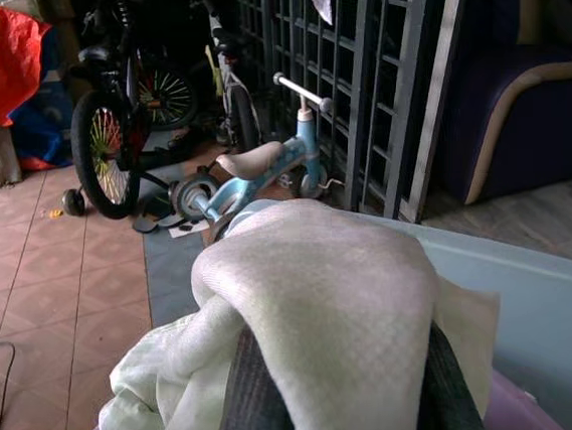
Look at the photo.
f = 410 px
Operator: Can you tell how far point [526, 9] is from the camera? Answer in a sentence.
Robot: Point [526, 9] sits about 1189 millimeters away.
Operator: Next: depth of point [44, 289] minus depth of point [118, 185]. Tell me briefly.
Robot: -240 millimeters, approximately.
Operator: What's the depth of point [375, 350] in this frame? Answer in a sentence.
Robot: The depth is 62 millimeters.
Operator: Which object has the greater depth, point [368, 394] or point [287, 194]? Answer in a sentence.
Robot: Point [287, 194], it's more distant.
